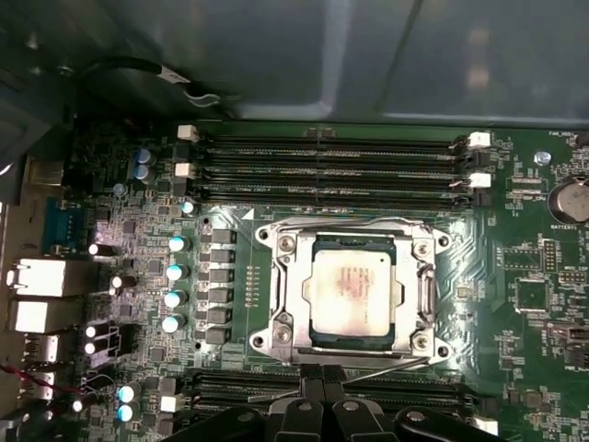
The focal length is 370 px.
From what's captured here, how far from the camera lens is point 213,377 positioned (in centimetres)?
18.4

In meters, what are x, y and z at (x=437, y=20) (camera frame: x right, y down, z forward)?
(0.047, -0.067, 0.118)

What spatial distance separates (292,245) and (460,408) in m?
0.114

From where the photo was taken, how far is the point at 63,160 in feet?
0.591

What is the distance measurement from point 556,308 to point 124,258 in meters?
0.228

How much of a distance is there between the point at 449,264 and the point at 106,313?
0.184 m

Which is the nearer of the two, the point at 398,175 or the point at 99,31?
the point at 99,31

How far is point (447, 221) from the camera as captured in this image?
0.191m

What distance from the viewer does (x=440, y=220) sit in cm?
19.1

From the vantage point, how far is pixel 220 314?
0.185 meters

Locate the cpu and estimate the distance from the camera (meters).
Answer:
(354,291), 0.182 meters

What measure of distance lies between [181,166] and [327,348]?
11.7 centimetres

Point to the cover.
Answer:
[426, 288]

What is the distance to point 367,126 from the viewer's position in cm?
19.8

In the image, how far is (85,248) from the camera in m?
0.199

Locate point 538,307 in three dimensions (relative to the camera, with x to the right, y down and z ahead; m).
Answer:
(0.125, 0.041, 0.184)

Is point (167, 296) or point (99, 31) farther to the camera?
point (167, 296)

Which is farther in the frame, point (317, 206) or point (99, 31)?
point (317, 206)

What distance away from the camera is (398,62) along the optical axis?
0.468 feet
